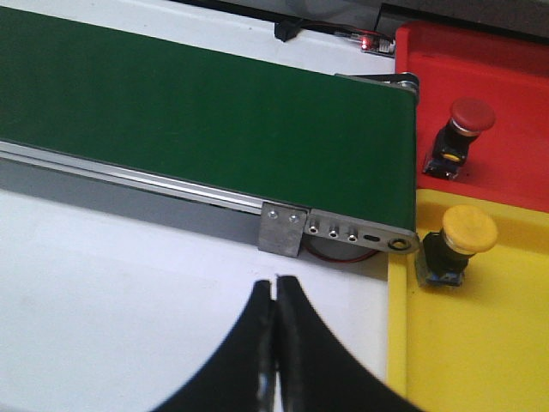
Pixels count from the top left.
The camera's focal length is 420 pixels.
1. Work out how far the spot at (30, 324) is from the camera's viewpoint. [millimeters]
308 millimeters.
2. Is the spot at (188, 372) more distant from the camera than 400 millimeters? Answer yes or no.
No.
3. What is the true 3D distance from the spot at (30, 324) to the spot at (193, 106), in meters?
0.205 meters.
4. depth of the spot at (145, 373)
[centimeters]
29.5 centimeters.
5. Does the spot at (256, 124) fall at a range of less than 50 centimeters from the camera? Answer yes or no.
Yes.
